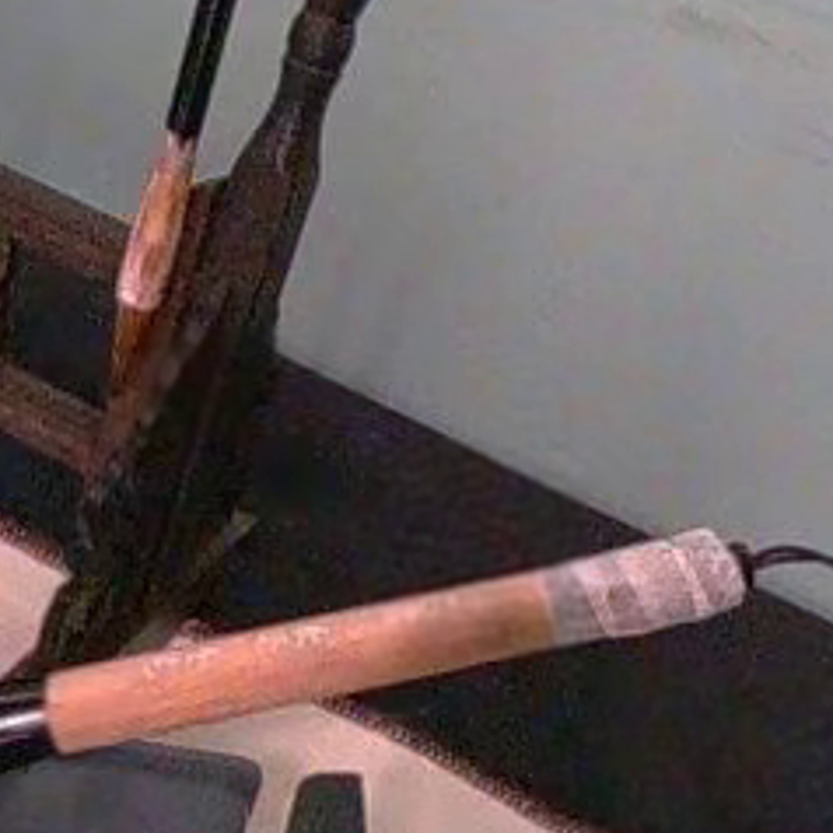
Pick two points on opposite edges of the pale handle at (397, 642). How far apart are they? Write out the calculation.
Physical span ≈ 11.4 cm
Opposite edges: (51, 719), (741, 566)
Span in pixels = √((741 - 51)² + (719 - 566)²) = 707 px
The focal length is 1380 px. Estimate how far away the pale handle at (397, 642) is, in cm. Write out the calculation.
Distance from the camera = focal length · physical span / span in pixels = 1380 · 11.4 / 707 = 22.3 cm
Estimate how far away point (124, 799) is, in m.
0.239
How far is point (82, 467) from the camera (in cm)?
30.9
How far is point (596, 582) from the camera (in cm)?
22.8
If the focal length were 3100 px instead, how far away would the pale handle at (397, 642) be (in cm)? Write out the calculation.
Distance from the camera = focal length · physical span / span in pixels = 3100 · 11.4 / 707 = 50.0 cm
